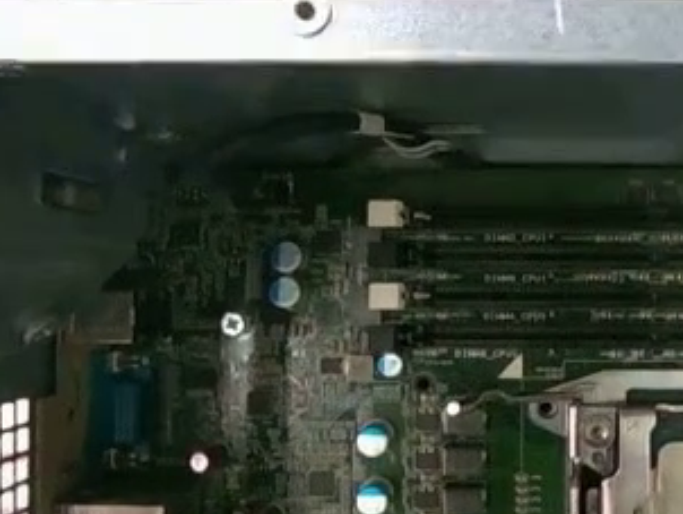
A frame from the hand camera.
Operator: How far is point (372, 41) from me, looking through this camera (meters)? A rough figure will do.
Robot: about 0.09 m
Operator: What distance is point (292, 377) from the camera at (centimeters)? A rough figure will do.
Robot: about 24 cm
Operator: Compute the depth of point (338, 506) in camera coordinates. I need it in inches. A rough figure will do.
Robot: about 9 in
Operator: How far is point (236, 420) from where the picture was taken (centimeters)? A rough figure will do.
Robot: about 24 cm
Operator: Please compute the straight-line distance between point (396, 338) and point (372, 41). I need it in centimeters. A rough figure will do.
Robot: about 14 cm
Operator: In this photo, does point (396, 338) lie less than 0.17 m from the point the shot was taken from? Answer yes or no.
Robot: no
